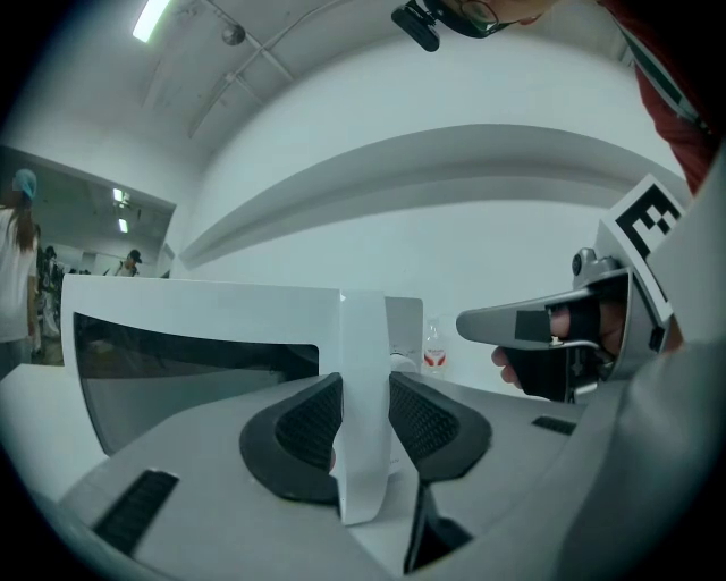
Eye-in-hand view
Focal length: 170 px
[request] What's the distance to the spot at pixel <348, 221> from the camera position? Roughly is fine.
[reply] 622 millimetres.
[request] Would you say the spot at pixel <266, 187> or the spot at pixel <431, 194> is farther from the camera?
[reply] The spot at pixel <266, 187>.
[request] Say the depth of the spot at pixel <436, 306>. Roughly is fine.
[reply] 473 millimetres.
[request] Please compute the straight-line distance between the spot at pixel <431, 194> and the spot at pixel <266, 187>. Roughly is fine.
[reply] 677 millimetres.
[request] What's the depth to the spot at pixel <416, 249>? Roughly is fine.
[reply] 512 millimetres.
